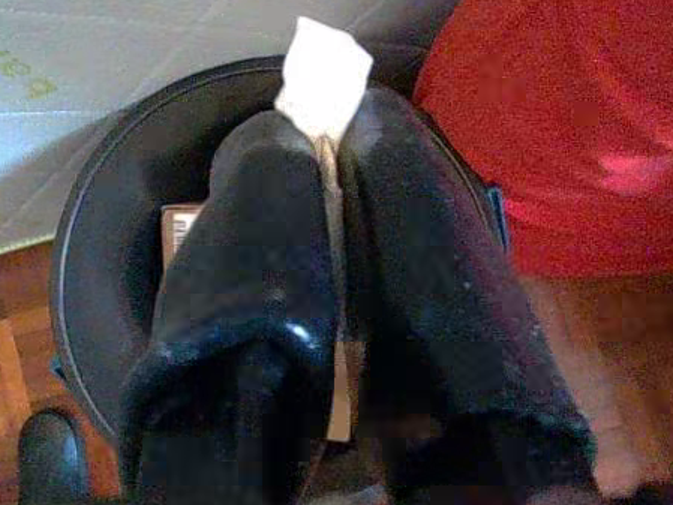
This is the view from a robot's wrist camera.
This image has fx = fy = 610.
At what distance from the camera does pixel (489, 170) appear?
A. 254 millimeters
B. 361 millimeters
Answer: B. 361 millimeters
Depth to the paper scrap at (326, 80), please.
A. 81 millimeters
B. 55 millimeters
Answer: A. 81 millimeters
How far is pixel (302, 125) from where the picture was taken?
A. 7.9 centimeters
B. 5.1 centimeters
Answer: A. 7.9 centimeters
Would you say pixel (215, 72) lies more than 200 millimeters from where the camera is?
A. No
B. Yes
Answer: B. Yes
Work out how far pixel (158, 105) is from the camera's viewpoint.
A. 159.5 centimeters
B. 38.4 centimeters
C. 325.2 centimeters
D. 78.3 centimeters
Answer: B. 38.4 centimeters
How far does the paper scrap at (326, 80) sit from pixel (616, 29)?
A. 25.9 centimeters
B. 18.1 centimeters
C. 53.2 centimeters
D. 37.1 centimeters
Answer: B. 18.1 centimeters
